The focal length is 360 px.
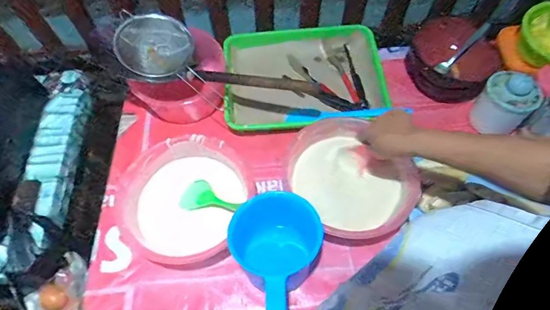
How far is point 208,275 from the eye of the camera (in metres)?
0.637

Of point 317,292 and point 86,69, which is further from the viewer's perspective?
point 86,69

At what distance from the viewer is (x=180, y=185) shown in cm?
69.6

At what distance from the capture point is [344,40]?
33.23 inches

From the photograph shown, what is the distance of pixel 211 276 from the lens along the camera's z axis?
0.636 metres

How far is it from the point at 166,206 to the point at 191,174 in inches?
2.97

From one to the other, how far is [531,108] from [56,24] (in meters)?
1.456

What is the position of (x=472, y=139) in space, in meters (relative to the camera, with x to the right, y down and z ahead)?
(0.260, -0.020, 0.474)

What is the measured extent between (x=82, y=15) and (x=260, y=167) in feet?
3.249

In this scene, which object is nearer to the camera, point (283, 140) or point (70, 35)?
point (283, 140)

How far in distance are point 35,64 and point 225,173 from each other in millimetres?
1182

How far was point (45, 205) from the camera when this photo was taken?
0.715 m

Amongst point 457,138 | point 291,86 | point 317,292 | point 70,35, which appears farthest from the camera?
point 70,35

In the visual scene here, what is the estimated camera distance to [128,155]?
78.1cm

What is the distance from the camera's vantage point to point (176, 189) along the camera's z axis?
0.694 meters

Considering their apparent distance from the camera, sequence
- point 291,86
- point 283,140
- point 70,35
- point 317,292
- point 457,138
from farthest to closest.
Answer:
1. point 70,35
2. point 283,140
3. point 291,86
4. point 317,292
5. point 457,138

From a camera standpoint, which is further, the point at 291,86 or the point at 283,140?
the point at 283,140

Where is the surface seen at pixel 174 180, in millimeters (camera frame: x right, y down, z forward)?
(-194, 50, 694)

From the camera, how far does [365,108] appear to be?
0.760 metres

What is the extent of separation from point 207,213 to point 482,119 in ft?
1.863

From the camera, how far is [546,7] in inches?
28.78

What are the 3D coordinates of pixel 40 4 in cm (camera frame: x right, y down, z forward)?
(-80.0, -51.3, 123.2)

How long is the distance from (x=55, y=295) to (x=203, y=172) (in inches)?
14.13
